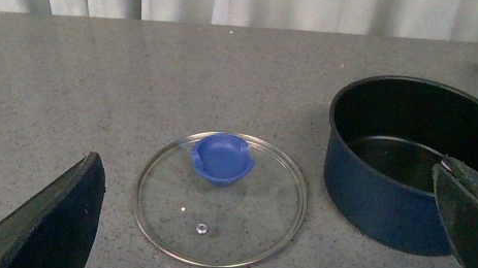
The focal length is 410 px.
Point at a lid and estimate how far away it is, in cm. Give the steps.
Position in the image: (209, 224)
Endpoints: (136, 193), (306, 207)
Apparent size = √((306 - 136)² + (207 - 193)²) = 171 px
Actual size ≈ 16.6 cm
Distance from the camera = focal length · actual size / apparent size = 410 · 16.6 / 171 = 39.8 cm
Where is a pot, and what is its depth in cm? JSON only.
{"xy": [396, 126], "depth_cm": 46.9}
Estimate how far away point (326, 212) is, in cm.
39.4
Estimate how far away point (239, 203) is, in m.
0.400
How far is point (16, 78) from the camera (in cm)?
59.2
